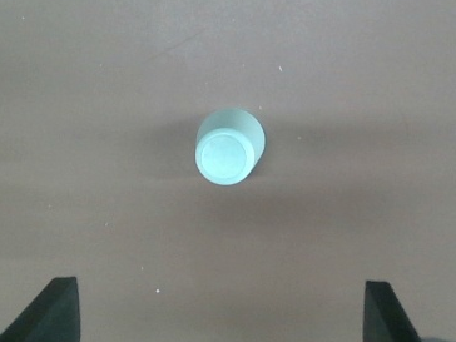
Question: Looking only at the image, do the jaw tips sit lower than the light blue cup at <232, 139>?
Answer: Yes.

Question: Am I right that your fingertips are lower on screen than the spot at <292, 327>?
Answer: No.

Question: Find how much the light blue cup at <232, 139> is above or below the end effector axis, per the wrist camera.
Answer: 3 mm up in the wrist view.

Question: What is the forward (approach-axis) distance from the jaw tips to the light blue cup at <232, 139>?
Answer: About 298 mm.

